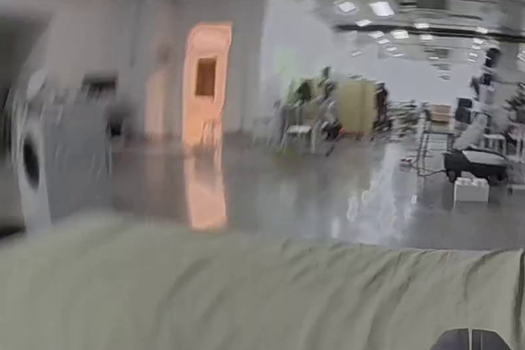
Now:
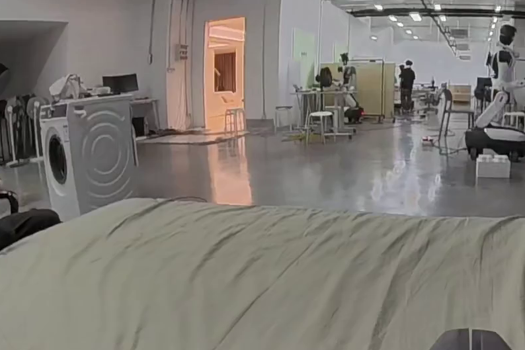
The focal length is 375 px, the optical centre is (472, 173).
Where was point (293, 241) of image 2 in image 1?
[265, 281]
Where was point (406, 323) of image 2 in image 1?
out of view
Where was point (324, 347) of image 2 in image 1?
out of view
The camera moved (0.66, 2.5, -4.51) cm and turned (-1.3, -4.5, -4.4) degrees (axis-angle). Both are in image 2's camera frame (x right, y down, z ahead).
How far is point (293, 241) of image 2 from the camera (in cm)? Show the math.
In image 1: (265, 281)
Lens distortion: too large to triangulate
Depth ≈ 76.9 cm
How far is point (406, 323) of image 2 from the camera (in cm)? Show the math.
In image 1: out of view, so can't triangulate
Depth ≈ 51.8 cm
